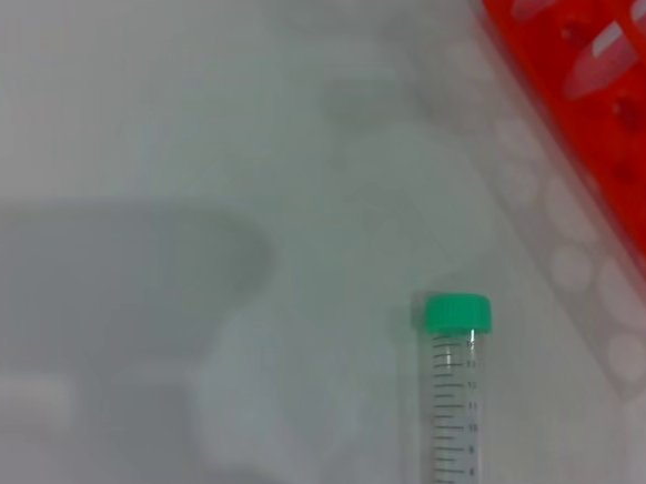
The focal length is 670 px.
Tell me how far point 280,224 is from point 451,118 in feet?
0.260

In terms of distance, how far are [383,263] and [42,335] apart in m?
0.110

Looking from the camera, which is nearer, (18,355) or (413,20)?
(18,355)

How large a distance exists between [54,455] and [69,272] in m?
0.053

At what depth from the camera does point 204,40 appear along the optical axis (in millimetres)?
237

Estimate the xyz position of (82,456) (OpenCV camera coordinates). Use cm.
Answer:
(-6.8, 6.1, 19.2)

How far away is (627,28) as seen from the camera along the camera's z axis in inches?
8.55

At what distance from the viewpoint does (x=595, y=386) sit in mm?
240

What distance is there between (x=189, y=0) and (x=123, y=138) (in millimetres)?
58

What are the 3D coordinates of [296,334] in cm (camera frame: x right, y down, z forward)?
(-0.8, 3.0, 21.7)

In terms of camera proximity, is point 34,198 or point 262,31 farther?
point 262,31

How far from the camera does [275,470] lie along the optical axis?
0.204 metres

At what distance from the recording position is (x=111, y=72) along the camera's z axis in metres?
0.224

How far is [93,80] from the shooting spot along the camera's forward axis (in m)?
0.222

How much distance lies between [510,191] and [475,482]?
10.4cm

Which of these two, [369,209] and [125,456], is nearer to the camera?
[125,456]

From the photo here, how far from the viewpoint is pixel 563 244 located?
0.826 ft

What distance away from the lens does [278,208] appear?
22.6cm

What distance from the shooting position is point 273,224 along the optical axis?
225 mm

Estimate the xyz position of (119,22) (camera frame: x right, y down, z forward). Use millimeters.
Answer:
(-68, -74, 230)

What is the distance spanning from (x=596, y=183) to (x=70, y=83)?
0.192 meters
